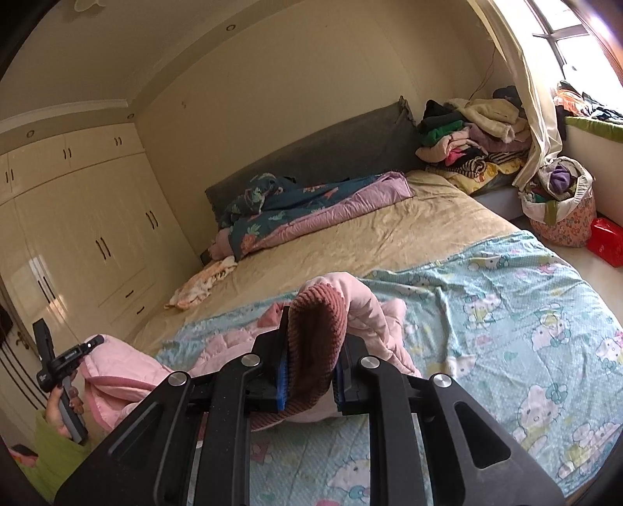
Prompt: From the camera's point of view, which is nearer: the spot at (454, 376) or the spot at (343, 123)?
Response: The nearer one is the spot at (454, 376).

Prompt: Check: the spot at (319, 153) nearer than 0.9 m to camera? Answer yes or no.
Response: No.

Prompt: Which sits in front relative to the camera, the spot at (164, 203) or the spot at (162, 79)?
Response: The spot at (162, 79) is closer.

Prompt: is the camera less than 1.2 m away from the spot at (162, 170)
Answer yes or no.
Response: No.

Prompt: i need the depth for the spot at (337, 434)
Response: About 0.31 m from the camera.

